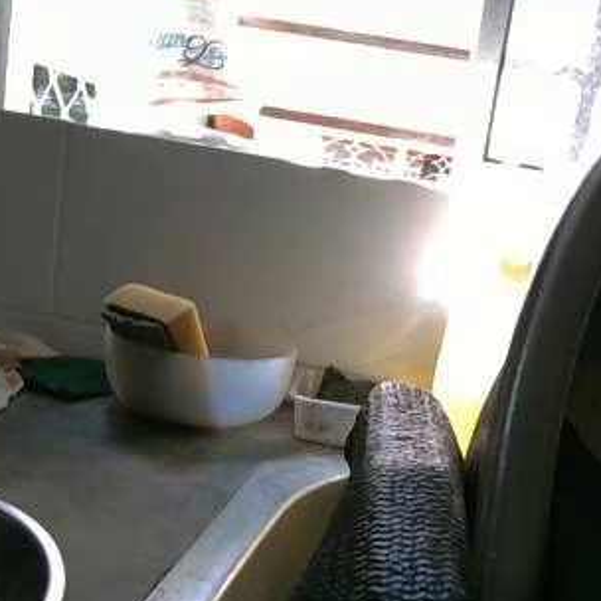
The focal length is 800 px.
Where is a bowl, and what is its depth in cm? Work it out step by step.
Position in the image: (234, 388)
Edge pixels: (108, 376), (288, 387)
Size in pixels = sqrt((288 - 108)^2 + (387 - 376)^2) = 180 px
Actual size: about 12.5 cm
Depth = focal length * actual size / size in pixels = 800 * 12.5 / 180 = 55.6 cm
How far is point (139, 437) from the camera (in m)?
0.53
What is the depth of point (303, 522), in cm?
48.3
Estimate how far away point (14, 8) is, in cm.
78.8
